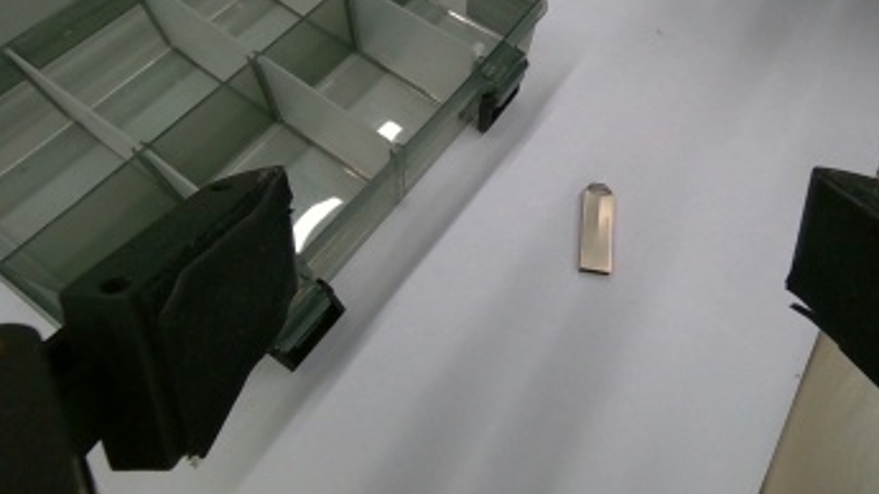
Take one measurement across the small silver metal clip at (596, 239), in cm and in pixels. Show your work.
Physical span: about 3.7 cm
Opposite edges: (596, 184), (596, 271)
Apparent span = 271 - 184 = 87 px
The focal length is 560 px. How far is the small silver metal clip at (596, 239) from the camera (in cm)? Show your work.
Distance from the camera = focal length * physical span / apparent span = 560 * 3.7 / 87 = 23.8 cm
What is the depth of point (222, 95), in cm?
19.1
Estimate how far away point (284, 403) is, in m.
0.182
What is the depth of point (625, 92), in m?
0.261
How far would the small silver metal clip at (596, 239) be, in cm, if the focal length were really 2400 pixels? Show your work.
Distance from the camera = focal length * physical span / apparent span = 2400 * 3.7 / 87 = 102.1 cm
